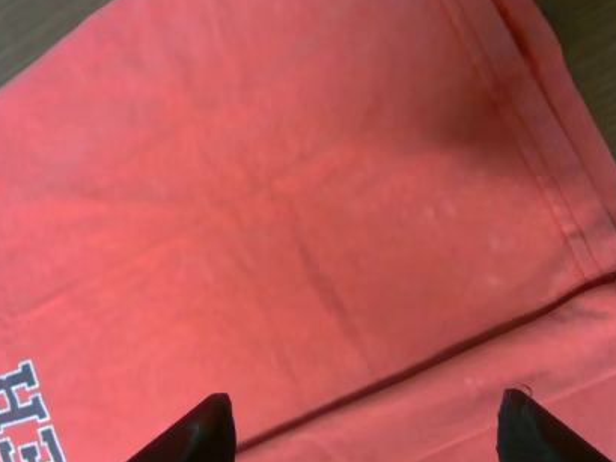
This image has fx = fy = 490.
- What side-to-side motion aligns the claw with the hem at (x=594, y=226)?
1) 9.5 centimeters to the right 2) 9.5 centimeters to the left
- 1
- Would the hem at (x=594, y=226) remain out ahead of the end effector after it moves 4.8 centimeters forward?
1) Yes 2) No
- 1
